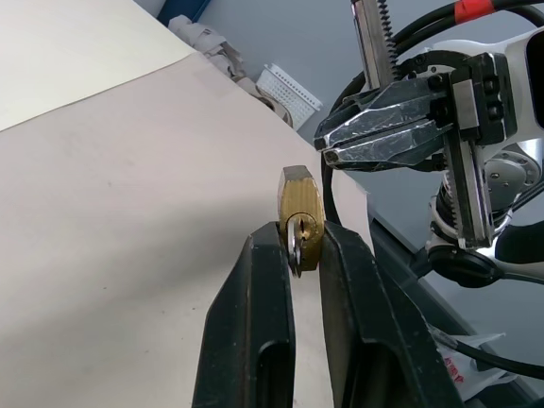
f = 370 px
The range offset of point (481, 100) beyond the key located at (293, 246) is 6 cm.
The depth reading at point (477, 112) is 15 cm.
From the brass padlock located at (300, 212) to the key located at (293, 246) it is 1 cm.
